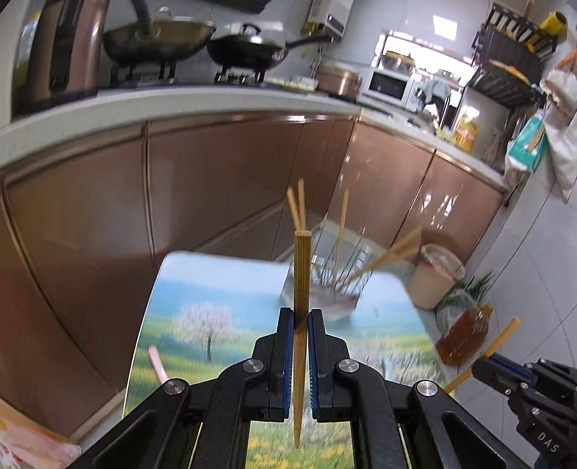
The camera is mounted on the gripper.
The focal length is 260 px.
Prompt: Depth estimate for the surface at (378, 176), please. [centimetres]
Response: 131.7 centimetres

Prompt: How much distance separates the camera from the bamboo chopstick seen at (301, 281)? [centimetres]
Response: 11.3 centimetres

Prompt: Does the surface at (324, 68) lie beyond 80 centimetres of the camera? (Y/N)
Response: Y

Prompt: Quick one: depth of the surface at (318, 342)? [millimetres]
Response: 93 millimetres

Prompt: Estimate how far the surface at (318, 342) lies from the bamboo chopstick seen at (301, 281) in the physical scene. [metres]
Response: 0.030 metres

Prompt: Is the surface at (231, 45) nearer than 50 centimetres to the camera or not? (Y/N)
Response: N

